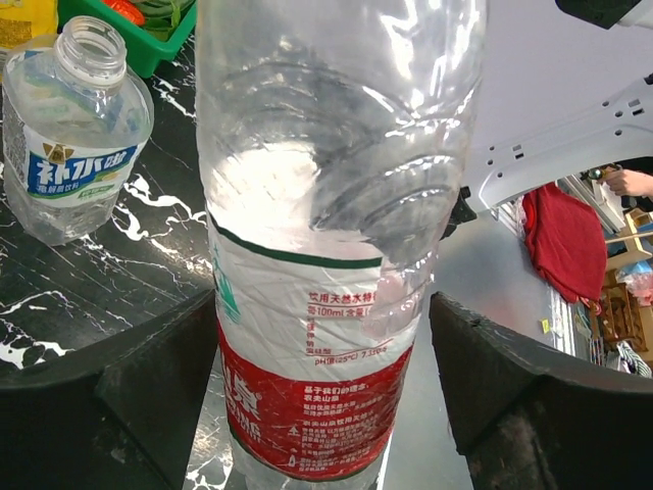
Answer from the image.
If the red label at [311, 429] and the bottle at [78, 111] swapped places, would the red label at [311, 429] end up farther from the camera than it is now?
yes
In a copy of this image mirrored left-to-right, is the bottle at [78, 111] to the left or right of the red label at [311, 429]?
right
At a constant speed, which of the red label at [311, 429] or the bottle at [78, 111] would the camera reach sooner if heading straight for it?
the red label
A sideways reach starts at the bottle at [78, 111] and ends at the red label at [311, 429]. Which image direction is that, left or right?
right
